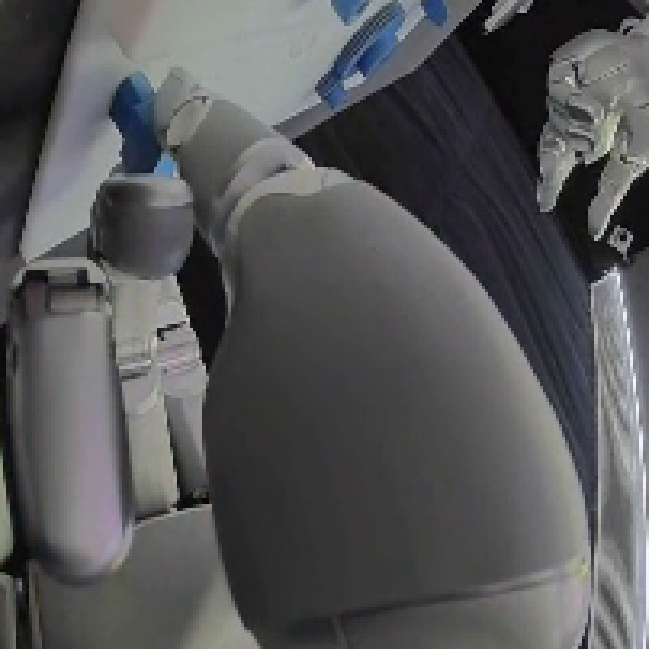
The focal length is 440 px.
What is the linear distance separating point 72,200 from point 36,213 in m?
0.021

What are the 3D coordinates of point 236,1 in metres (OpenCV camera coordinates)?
(-0.022, -0.070, 0.102)

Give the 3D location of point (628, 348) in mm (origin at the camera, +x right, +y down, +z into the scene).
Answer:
(1772, 160, 2250)

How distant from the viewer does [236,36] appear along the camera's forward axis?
0.123 metres

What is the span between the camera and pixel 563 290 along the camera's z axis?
7.997ft

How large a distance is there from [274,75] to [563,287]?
2.690 m

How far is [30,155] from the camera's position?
0.371 ft

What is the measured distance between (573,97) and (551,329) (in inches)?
82.53

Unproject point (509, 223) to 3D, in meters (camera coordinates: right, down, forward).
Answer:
(0.936, -0.380, 2.079)

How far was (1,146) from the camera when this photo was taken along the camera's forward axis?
98mm

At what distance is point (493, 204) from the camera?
6.488 ft

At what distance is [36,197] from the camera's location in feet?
0.425

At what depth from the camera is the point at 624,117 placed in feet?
1.018

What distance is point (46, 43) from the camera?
0.271 feet

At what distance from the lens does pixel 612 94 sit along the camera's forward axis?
0.304 meters
